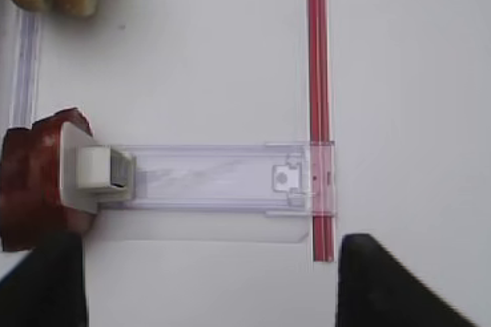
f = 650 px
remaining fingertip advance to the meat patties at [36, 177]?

160 mm

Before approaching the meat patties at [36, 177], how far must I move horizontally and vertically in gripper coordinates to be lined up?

78 mm left and 64 mm down

